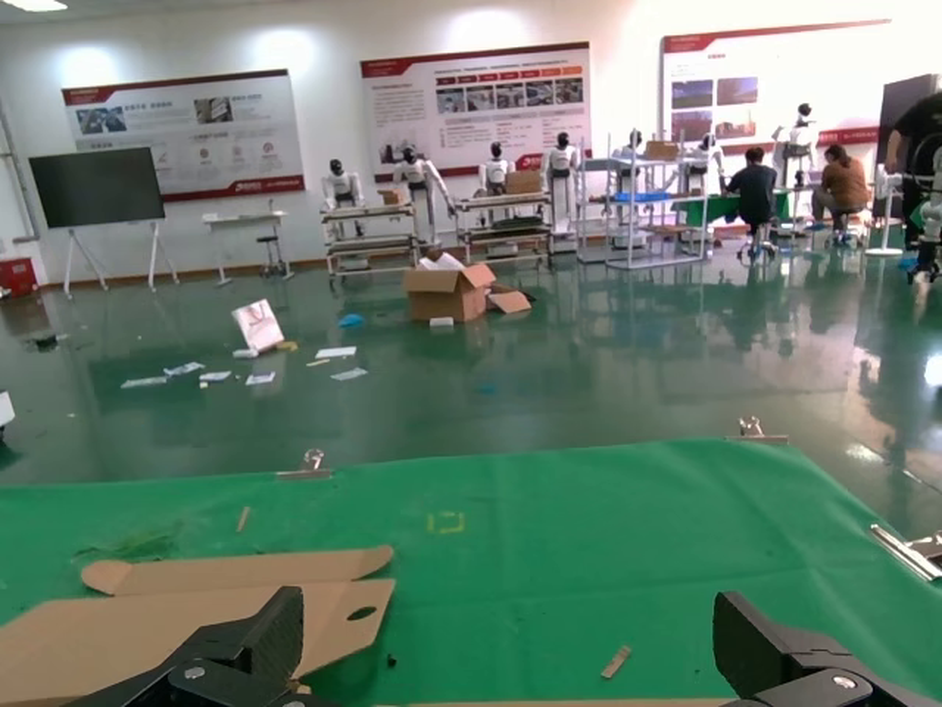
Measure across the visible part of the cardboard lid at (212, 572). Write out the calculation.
Real size: about 30.2 cm
Edge pixels: (83, 580), (387, 563)
Size in the image = sqrt((387 - 83)^2 + (580 - 563)^2) = 304 px
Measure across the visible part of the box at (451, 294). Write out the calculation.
Real size: about 58.7 cm
Edge pixels: (409, 298), (484, 291)
Size in the image = sqrt((484 - 409)^2 + (298 - 291)^2) = 75 px
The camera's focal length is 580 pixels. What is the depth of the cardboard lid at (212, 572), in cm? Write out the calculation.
Depth = focal length * real size / size in the image = 580 * 30.2 / 304 = 57.6 cm
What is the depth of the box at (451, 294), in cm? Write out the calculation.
Depth = focal length * real size / size in the image = 580 * 58.7 / 75 = 453.9 cm
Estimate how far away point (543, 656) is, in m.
0.444
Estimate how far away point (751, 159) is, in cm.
598.3
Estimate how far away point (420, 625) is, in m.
0.486
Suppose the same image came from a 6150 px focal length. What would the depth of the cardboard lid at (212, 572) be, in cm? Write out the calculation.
Depth = focal length * real size / size in the image = 6150 * 30.2 / 304 = 611.0 cm
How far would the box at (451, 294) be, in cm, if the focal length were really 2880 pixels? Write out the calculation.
Depth = focal length * real size / size in the image = 2880 * 58.7 / 75 = 2254.1 cm
